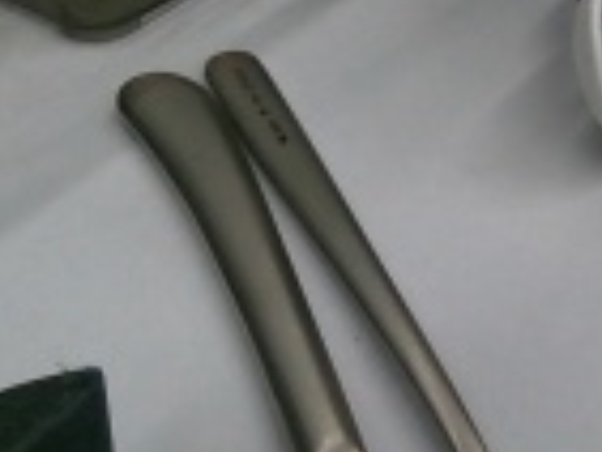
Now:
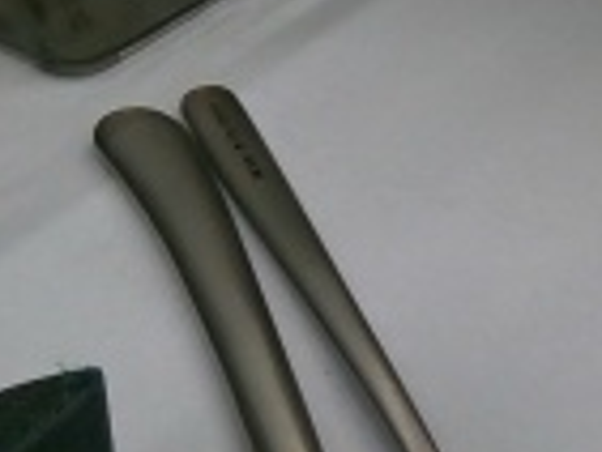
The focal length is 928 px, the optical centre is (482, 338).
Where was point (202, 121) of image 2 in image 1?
[227, 87]
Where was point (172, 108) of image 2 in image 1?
[196, 74]
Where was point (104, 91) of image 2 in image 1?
[126, 56]
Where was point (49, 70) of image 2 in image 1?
[71, 35]
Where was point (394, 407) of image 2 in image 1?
[424, 374]
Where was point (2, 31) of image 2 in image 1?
out of view
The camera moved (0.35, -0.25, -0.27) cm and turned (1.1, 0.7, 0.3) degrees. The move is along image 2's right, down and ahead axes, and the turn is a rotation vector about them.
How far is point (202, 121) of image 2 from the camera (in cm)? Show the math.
Same point in image 1: (227, 87)
Lens distortion: small
With the camera's turn undone = (227, 87) rotated by (-1.1, -0.7, -0.3) degrees = (215, 107)
Shift in y = 107 - 121 = -14 px
Pixels from centre = 107 - 338 = -231 px
Depth = (focal length · move down - pixels from centre · move ahead) / shift = (928 · (-0.25) - (-231) · (-0.27)) / (-14) = (-232 - 62.37) / (-14) = -294.37 / (-14) = 21.0 cm
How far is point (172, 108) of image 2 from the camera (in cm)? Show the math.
Same point in image 1: (196, 74)
Lens distortion: small
With the camera's turn undone = (196, 74) rotated by (-1.1, -0.7, -0.3) degrees = (184, 94)
Shift in y = 94 - 108 = -14 px
Pixels from centre = 94 - 338 = -244 px
Depth = (focal length · move down - pixels from centre · move ahead) / shift = (928 · (-0.25) - (-244) · (-0.27)) / (-14) = (-232 - 65.88) / (-14) = -297.88 / (-14) = 21.3 cm
